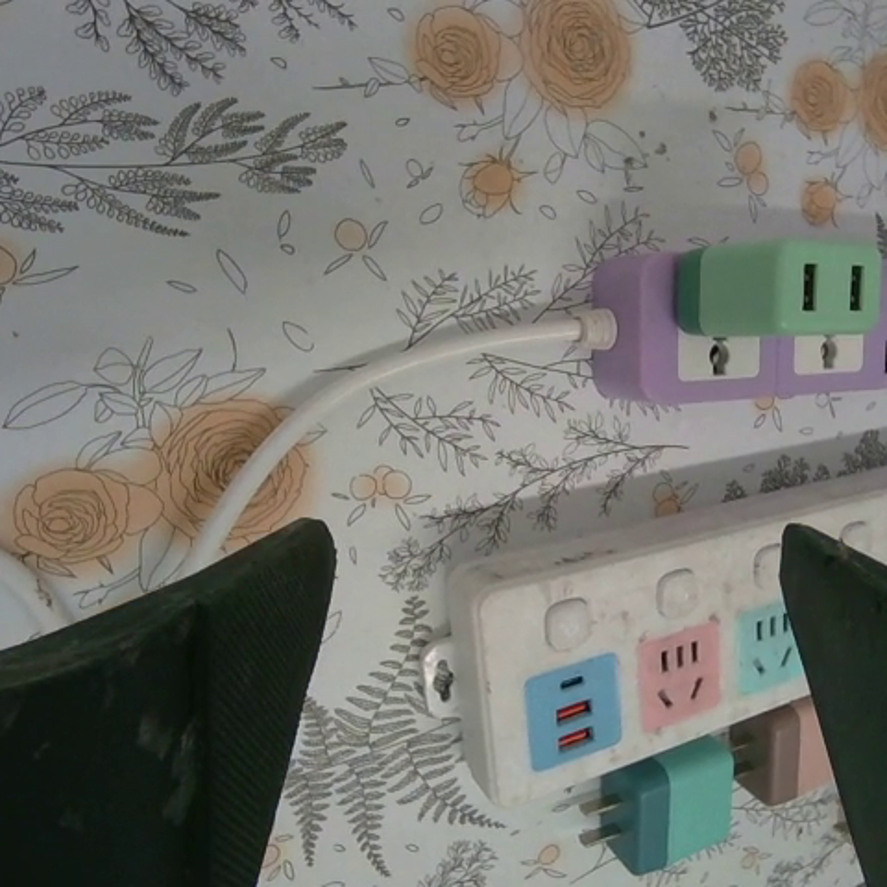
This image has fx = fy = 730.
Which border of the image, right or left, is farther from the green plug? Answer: left
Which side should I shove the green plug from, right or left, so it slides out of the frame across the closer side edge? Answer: left
